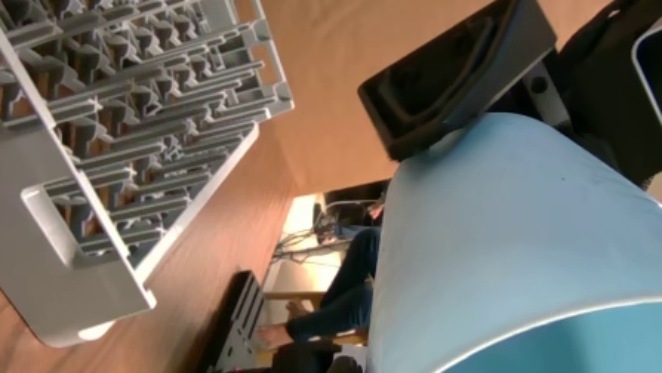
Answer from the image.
**Question:** Is pixel (x=193, y=82) farther from the camera than pixel (x=292, y=139), or is it the other way around?
**Answer:** pixel (x=292, y=139)

**Question:** How far is pixel (x=487, y=262) from me, looking through this camera? Use mm. Leave out the unit.
**Answer:** 72

**Question:** From where this photo was taken, how far away is pixel (x=532, y=277)? Use mm. Leave out the unit.
**Answer:** 65

**Question:** What's the depth to pixel (x=295, y=92)? Use mm. Leave out the unit.
**Answer:** 914

**Question:** Depth-wise, pixel (x=145, y=324) or pixel (x=197, y=227): which comes first?
**Answer:** pixel (x=145, y=324)

**Question:** How far would I have to move to get from pixel (x=193, y=82) to pixel (x=532, y=277) in a straight line? Use mm. Leave out the unit.
**Answer:** 604

**Question:** Checking: how far is pixel (x=295, y=92) from pixel (x=487, y=262)? Use mm. Leave out the unit.
**Answer:** 866

